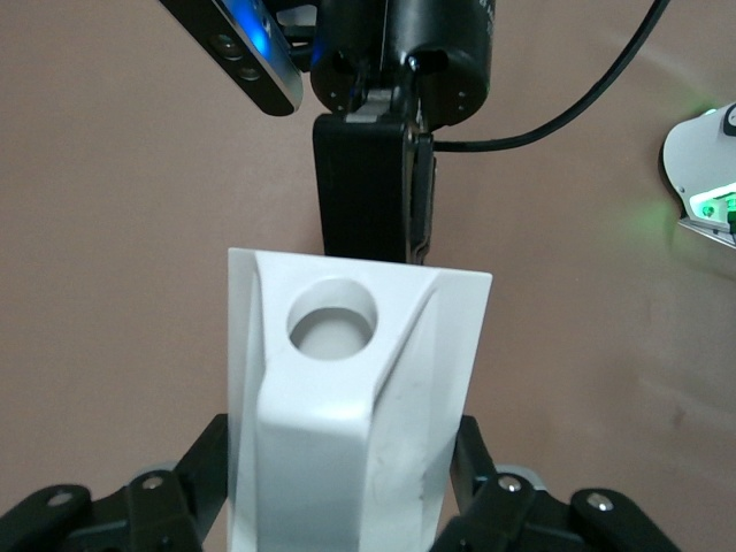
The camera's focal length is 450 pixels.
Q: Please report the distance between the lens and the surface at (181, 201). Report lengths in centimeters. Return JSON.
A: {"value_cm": 50.7}
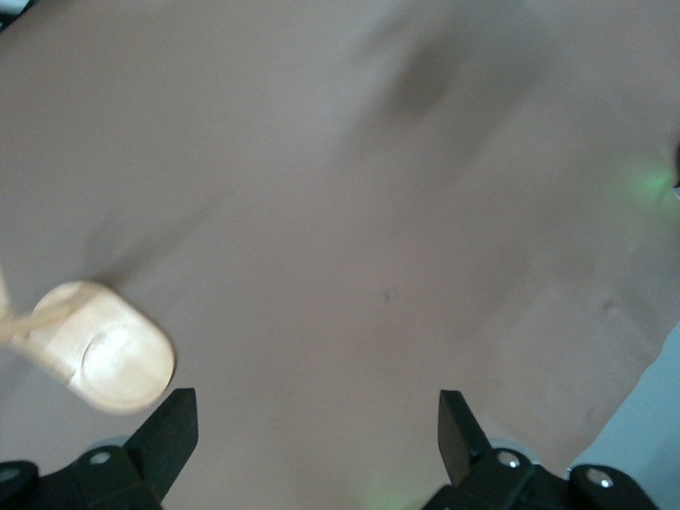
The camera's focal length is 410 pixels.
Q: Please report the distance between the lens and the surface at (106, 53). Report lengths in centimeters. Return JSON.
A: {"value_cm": 60.8}
